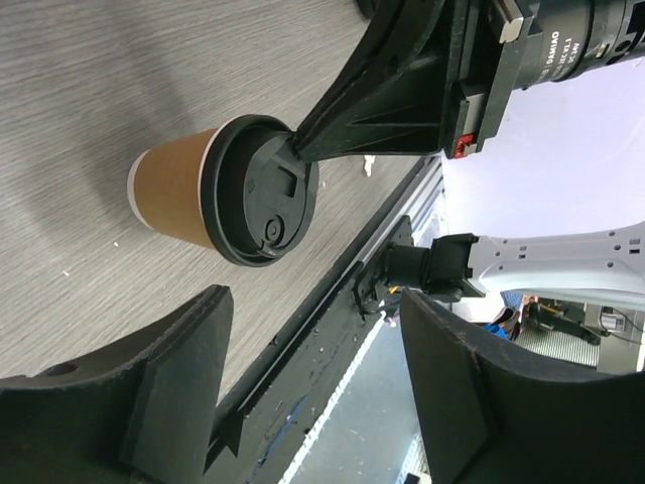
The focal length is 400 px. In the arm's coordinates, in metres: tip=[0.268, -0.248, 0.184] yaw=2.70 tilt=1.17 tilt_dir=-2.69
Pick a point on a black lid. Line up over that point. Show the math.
Black lid: at (258, 189)
Spot straight below the gripper: (87, 260)
Offset right in the picture ≈ 0.036 m
Offset up in the picture ≈ 0.043 m
Picture right, in the arm's axes = (cos(yaw), sin(yaw)) = (cos(2.70), sin(2.70)) = (-0.904, 0.427)
Picture up, in the arm's axes = (-sin(yaw), cos(yaw)) = (-0.427, -0.904)
Move = offset right * picture right + offset up * picture up = 0.036 * (-0.904, 0.427) + 0.043 * (-0.427, -0.904) = (-0.051, -0.024) m
Target = tip + move = (0.268, -0.248) + (-0.051, -0.024) = (0.217, -0.272) m
Distance to move = sqrt((-0.051)^2 + (-0.024)^2) = 0.056 m
Lined up before the move (within 0.02 m)? 0.056 >= 0.02, so no
